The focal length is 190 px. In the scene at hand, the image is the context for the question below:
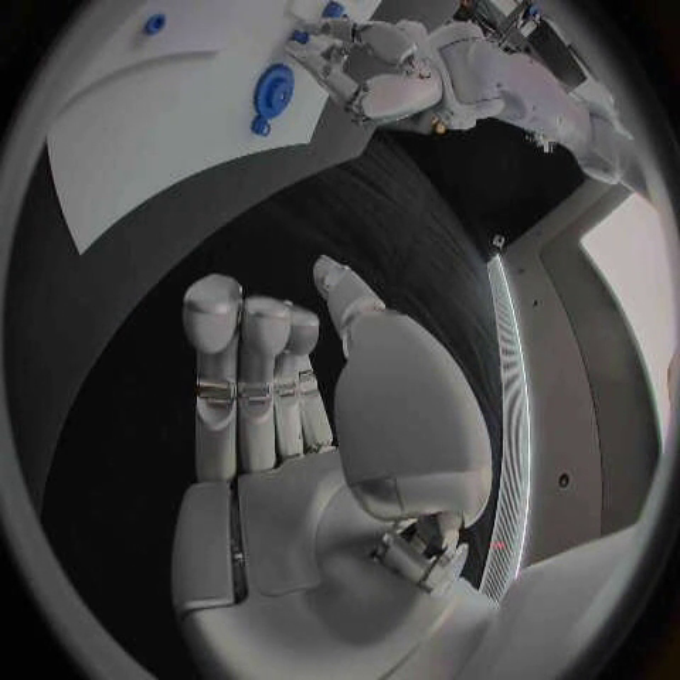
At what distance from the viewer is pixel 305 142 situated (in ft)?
0.963

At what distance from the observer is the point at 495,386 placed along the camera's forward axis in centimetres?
133.1

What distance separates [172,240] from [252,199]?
0.172m

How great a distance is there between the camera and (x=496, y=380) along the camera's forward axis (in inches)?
54.24

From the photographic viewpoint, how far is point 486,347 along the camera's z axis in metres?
1.413

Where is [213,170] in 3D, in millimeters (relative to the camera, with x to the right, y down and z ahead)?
(-159, -177, 182)

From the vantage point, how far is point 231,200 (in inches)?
10.02

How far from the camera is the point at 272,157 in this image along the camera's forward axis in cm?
27.2

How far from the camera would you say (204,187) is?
0.187 m

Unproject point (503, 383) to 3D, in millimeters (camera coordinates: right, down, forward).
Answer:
(1703, 359, 1443)

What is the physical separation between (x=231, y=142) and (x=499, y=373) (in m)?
2.236

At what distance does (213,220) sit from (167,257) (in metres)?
0.086

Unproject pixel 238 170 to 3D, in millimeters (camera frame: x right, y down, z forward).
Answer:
(-145, -205, 224)

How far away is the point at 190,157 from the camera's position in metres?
0.131

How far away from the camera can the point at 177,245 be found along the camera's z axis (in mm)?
199
